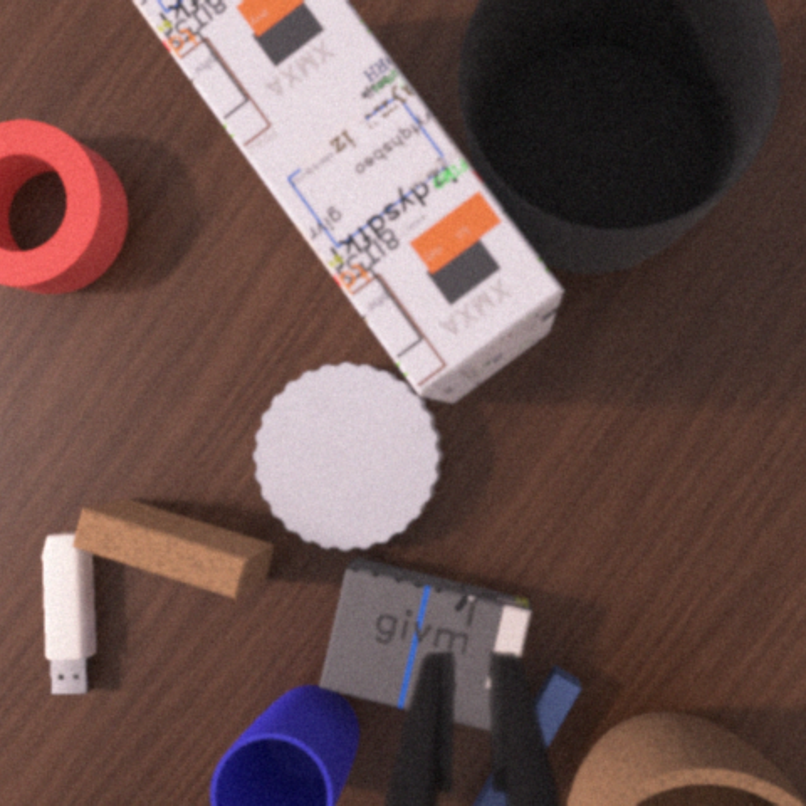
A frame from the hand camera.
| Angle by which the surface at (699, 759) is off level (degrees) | 90 deg |
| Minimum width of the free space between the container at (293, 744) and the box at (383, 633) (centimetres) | 0.5 centimeters |
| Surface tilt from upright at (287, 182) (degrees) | 90 deg |
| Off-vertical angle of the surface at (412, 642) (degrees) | 90 deg |
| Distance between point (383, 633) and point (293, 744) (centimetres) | 5.5 centimeters |
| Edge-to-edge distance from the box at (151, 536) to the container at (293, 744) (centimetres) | 3.6 centimeters |
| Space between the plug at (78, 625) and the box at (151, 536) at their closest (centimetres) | 0.9 centimeters |
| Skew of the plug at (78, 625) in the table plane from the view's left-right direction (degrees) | 87 deg |
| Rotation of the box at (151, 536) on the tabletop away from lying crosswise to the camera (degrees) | 16 deg |
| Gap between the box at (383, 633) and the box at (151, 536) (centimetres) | 2.8 centimeters |
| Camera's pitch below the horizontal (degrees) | 82 deg |
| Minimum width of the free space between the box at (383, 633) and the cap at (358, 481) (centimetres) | 0.4 centimeters |
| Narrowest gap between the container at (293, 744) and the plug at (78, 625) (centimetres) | 5.9 centimeters |
